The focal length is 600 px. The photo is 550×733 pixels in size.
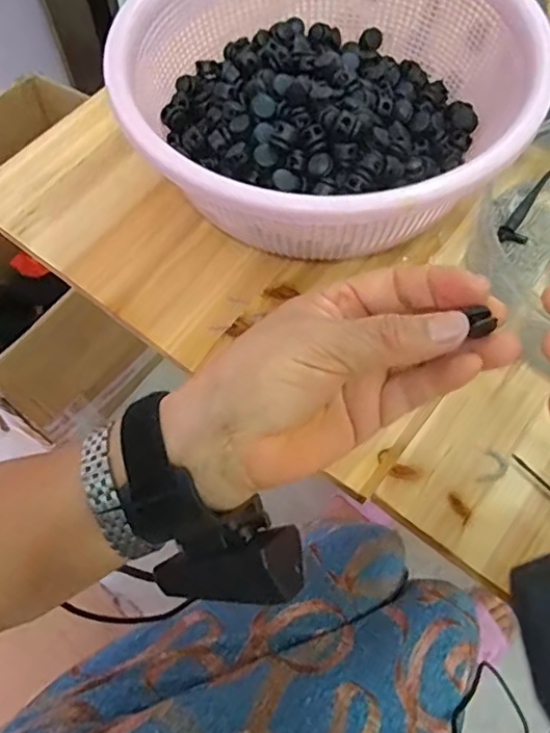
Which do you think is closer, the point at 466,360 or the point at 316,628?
the point at 466,360

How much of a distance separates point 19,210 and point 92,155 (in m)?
0.07

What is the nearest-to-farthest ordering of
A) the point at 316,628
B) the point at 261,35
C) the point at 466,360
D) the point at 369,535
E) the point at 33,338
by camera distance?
the point at 466,360 < the point at 261,35 < the point at 316,628 < the point at 369,535 < the point at 33,338

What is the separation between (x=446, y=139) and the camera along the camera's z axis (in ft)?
1.43

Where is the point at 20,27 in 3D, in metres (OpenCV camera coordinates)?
(-0.556, -0.740, 1.307)

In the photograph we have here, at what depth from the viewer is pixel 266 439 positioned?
247 mm

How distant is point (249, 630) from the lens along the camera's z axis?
0.52 metres

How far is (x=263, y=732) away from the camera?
1.451 feet

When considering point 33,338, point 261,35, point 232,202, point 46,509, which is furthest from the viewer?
point 33,338

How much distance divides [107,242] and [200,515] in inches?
10.27

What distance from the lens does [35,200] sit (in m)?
0.47

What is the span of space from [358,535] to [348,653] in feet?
0.41

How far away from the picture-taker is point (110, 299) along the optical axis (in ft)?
1.39

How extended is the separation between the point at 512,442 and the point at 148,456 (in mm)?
229

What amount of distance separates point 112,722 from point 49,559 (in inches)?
8.72

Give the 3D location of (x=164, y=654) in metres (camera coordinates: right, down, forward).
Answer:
(-0.090, 0.235, 0.487)

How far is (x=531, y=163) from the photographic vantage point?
46.6 centimetres

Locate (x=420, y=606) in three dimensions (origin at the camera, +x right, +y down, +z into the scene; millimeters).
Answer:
(143, 236, 587)

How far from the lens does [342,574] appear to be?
0.59 metres

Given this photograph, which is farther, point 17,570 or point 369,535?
point 369,535

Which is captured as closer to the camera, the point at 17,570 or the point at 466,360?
the point at 466,360

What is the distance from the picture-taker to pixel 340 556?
60.7 centimetres

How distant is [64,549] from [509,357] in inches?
8.42
